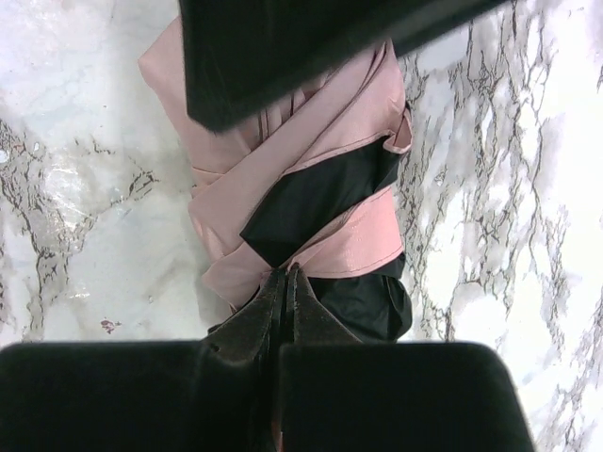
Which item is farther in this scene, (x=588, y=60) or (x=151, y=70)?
(x=588, y=60)

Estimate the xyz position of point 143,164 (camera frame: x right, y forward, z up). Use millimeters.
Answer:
(-67, 154, 27)

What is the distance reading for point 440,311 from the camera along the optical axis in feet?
0.764

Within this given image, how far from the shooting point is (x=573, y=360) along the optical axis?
296 millimetres

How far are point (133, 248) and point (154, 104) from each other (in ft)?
0.205

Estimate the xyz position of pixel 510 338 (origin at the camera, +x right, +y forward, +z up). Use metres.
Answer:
(0.148, 0.263, -0.079)

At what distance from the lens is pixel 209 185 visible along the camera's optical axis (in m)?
0.134

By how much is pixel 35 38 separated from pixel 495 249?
252mm

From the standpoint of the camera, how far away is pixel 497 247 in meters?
0.232

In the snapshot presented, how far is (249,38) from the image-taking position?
0.074 m

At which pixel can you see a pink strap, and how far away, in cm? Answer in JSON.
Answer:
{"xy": [358, 245], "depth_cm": 13.9}

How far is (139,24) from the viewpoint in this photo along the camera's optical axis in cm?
13.9

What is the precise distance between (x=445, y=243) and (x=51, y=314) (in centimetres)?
20.4

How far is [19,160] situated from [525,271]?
0.933ft

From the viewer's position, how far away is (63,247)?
0.504ft

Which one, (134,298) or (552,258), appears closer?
(134,298)

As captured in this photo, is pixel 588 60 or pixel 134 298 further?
pixel 588 60

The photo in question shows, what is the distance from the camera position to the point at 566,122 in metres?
0.220
